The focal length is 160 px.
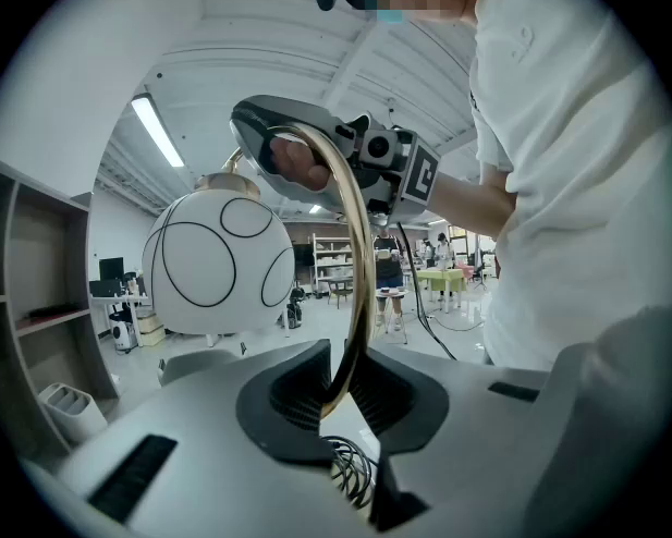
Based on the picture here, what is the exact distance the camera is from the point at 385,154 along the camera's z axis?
119mm

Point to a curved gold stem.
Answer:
(358, 258)

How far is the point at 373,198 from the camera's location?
138 millimetres

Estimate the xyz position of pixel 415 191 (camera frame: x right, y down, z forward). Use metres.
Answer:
(0.073, -0.071, 0.133)

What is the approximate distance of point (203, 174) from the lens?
2.32 meters

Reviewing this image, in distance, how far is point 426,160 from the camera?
0.12 metres

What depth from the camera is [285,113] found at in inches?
3.43

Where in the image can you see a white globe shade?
(217, 265)

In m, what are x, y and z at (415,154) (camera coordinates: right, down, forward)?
(0.066, -0.094, 0.111)

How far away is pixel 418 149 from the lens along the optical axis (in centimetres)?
10.9

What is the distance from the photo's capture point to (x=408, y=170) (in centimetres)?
11.7

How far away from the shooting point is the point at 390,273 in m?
2.46
